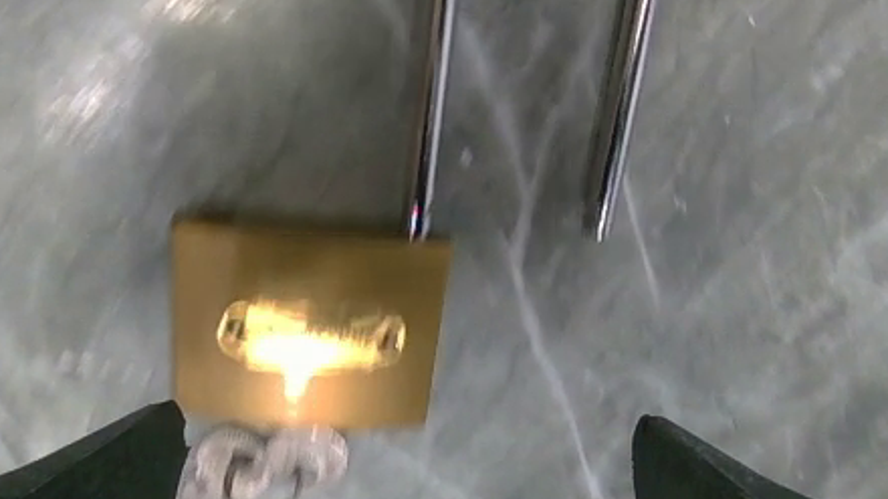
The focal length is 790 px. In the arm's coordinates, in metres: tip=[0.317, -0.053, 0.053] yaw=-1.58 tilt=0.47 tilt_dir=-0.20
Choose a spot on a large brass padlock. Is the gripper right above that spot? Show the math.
Large brass padlock: at (311, 324)
Where the gripper would land: (402, 370)
Gap right in the picture ≈ -0.019 m
Gap up in the picture ≈ 0.013 m
Picture right, in the arm's axes = (cos(yaw), sin(yaw)) = (cos(-1.58), sin(-1.58)) = (-0.009, -1.000)
Picture up, in the arm's axes = (-sin(yaw), cos(yaw)) = (1.000, -0.009)
Move = gap right × picture right + gap up × picture up = -0.019 × (-0.009, -1.000) + 0.013 × (1.000, -0.009) = (0.013, 0.019) m
Goal = tip + move = (0.317, -0.053) + (0.013, 0.019) = (0.330, -0.034) m
Length of the move = √(0.013² + 0.019²) = 0.023 m
Lined up (within 0.02 m)? 0.023 ≥ 0.02, so no
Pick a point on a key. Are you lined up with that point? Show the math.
Key: at (267, 469)
Where the gripper would land: (402, 370)
Gap right in the picture ≈ -0.034 m
Gap up in the picture ≈ -0.034 m
Picture right, in the arm's axes = (cos(yaw), sin(yaw)) = (cos(-1.58), sin(-1.58)) = (-0.009, -1.000)
Picture up, in the arm's axes = (-sin(yaw), cos(yaw)) = (1.000, -0.009)
Move = gap right × picture right + gap up × picture up = -0.034 × (-0.009, -1.000) + (-0.034) × (1.000, -0.009) = (-0.034, 0.034) m
Goal = tip + move = (0.317, -0.053) + (-0.034, 0.034) = (0.283, -0.019) m
Length of the move = √((-0.034)² + 0.034²) = 0.048 m
Lined up (within 0.02 m)? 0.048 ≥ 0.02, so no
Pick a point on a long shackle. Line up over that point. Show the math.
Long shackle: at (440, 33)
Where the gripper would land: (402, 370)
Gap right in the picture ≈ 0.008 m
Gap up in the picture ≈ 0.068 m
Picture right, in the arm's axes = (cos(yaw), sin(yaw)) = (cos(-1.58), sin(-1.58)) = (-0.009, -1.000)
Picture up, in the arm's axes = (-sin(yaw), cos(yaw)) = (1.000, -0.009)
Move = gap right × picture right + gap up × picture up = 0.008 × (-0.009, -1.000) + 0.068 × (1.000, -0.009) = (0.068, -0.009) m
Goal = tip + move = (0.317, -0.053) + (0.068, -0.009) = (0.385, -0.062) m
Length of the move = √(0.068² + (-0.009)²) = 0.069 m
Lined up already (within 0.02 m)? 0.069 ≥ 0.02, so no
